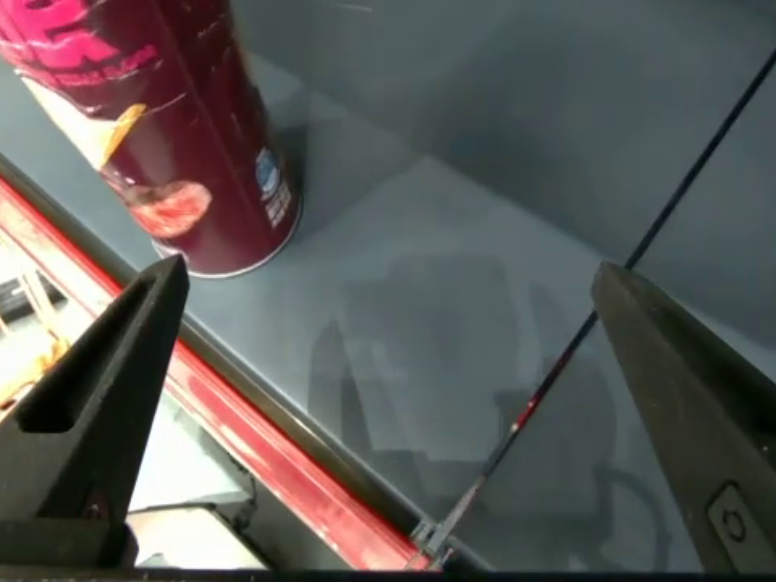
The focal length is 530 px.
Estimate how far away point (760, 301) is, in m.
0.218
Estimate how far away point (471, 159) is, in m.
0.257
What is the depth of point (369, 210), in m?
0.253
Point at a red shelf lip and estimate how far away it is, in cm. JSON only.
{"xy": [371, 547], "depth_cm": 19.7}
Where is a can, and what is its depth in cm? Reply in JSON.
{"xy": [130, 67], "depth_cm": 12.4}
